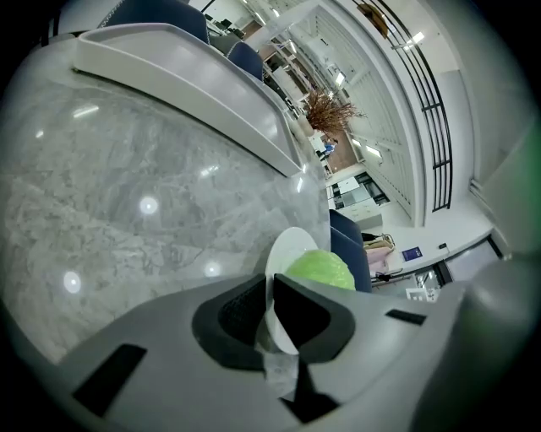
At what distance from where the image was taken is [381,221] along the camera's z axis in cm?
326.7

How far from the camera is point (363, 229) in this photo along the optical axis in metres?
3.62

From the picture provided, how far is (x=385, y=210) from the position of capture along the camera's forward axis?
11.860 feet

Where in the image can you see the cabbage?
[321,268]

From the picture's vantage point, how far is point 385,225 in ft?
10.57

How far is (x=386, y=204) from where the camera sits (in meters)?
3.73

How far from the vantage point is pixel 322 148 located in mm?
5211

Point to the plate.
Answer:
(291, 253)
